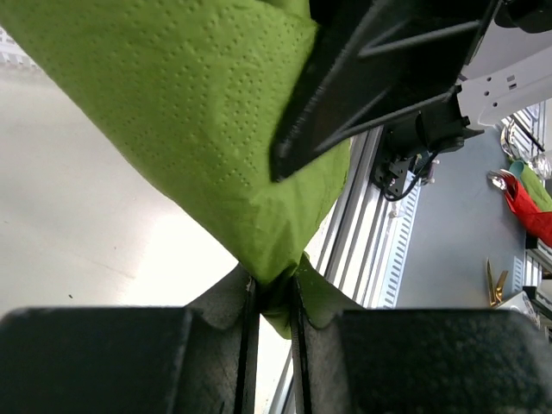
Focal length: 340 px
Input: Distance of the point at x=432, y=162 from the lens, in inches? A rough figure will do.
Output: 26 in.
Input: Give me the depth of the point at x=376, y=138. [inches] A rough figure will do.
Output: 23 in.
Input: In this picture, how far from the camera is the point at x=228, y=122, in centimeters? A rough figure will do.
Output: 8 cm.
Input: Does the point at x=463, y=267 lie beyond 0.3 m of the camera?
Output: Yes.
